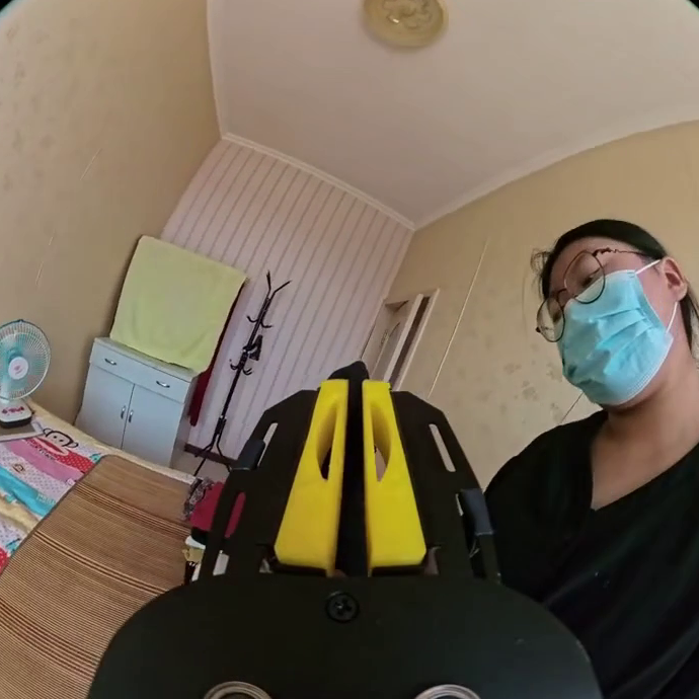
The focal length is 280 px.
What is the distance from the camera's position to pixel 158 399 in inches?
81.97

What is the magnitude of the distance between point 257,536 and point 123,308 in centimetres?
297.8

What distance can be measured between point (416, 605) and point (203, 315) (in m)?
2.759

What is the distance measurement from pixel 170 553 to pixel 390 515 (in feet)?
3.740

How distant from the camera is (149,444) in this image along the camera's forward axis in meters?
2.032

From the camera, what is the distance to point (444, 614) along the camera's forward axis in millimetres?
38

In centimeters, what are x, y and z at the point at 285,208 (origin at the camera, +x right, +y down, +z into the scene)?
(-72.7, -161.5, 301.5)

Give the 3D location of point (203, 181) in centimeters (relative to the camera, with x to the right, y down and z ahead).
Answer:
(-165.3, -194.7, 273.1)

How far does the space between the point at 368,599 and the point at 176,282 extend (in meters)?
2.865

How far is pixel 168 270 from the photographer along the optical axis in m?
2.301

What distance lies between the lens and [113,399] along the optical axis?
1.954m

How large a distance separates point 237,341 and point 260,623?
117.69 inches

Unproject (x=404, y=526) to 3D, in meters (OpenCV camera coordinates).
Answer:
(0.014, 0.044, 0.062)

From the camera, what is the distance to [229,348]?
277.0 cm

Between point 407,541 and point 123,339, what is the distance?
296.2 cm

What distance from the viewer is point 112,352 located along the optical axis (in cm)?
197.7

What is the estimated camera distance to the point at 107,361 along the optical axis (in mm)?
1956

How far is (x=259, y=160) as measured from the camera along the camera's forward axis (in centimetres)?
291.2
